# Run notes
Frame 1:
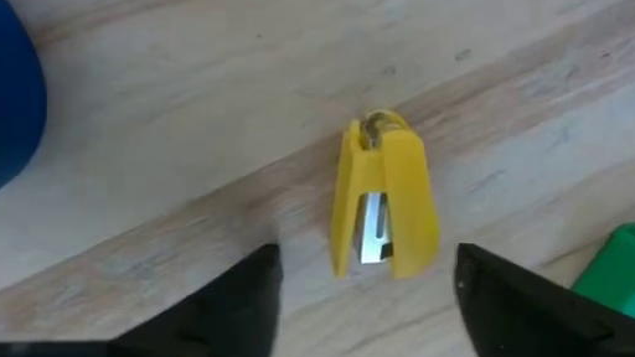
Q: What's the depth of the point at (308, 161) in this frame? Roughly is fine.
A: 10 centimetres
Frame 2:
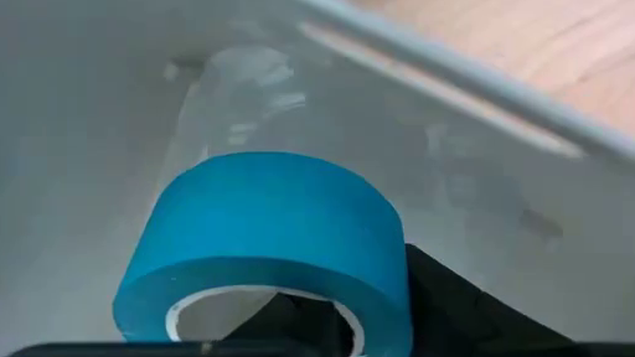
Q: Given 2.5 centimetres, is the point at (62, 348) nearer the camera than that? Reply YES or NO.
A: NO
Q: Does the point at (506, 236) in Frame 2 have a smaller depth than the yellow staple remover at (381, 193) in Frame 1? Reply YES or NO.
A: NO
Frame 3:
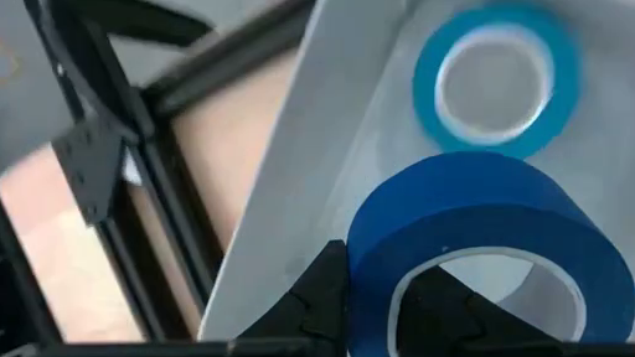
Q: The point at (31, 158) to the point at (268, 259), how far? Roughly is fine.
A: 23 centimetres
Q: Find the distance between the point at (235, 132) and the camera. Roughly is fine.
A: 23 centimetres
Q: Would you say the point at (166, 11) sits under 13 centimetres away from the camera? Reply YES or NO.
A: NO
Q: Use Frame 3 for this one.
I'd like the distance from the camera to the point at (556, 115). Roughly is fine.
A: 15 centimetres
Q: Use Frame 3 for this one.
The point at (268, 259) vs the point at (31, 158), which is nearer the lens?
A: the point at (268, 259)
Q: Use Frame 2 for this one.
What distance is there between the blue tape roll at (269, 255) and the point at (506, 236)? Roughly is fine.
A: 10 centimetres
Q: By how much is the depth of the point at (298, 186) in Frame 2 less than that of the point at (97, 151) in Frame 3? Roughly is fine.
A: 17 centimetres
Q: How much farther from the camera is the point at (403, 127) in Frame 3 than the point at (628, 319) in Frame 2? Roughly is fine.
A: 5 centimetres
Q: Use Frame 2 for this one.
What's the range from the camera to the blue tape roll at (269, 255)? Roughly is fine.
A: 7 centimetres
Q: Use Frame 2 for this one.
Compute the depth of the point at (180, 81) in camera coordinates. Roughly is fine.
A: 13 centimetres
